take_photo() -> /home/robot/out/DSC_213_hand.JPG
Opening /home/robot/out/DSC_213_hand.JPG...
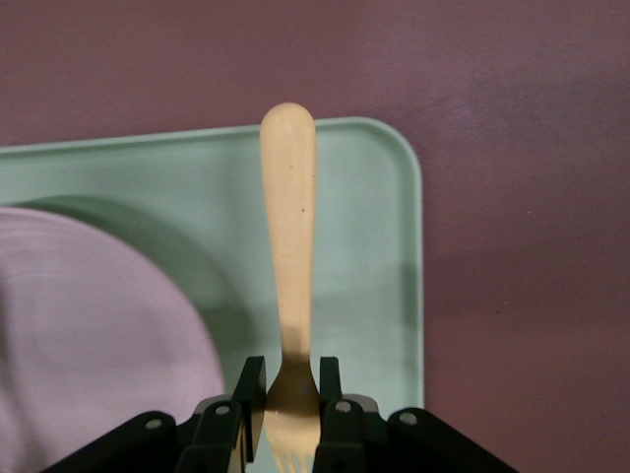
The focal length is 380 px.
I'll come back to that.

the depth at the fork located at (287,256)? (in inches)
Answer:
5.5
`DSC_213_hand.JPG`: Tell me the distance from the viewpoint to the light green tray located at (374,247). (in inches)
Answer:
8.6
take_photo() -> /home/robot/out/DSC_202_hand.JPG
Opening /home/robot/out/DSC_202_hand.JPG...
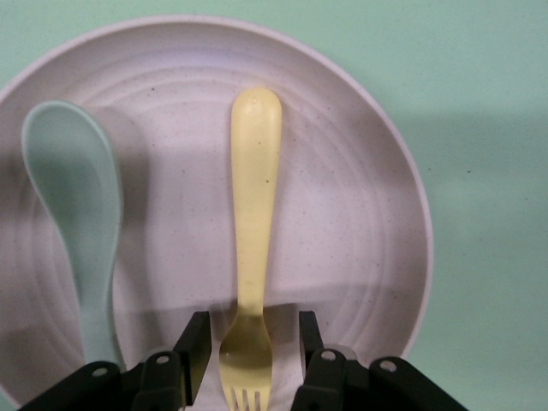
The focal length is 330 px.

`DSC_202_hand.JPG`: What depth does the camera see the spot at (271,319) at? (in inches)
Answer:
6.6
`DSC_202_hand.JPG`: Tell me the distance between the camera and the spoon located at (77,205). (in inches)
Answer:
5.6
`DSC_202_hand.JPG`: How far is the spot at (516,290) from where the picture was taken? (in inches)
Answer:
6.9
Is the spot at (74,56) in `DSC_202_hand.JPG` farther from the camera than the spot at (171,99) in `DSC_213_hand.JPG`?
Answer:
no
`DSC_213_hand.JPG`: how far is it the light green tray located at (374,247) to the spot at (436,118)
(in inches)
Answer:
3.1
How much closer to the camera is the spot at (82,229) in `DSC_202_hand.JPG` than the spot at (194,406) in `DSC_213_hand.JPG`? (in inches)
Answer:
3.6
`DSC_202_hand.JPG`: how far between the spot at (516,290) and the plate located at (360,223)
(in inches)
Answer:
3.7
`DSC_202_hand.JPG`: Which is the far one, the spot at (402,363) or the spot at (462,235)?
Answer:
spot at (462,235)
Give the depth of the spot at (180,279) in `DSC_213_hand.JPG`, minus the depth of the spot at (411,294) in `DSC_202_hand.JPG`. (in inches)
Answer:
2.6
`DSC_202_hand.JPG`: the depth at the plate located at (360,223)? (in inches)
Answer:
6.4
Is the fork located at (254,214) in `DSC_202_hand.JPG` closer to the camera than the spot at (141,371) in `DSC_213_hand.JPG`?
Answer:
yes
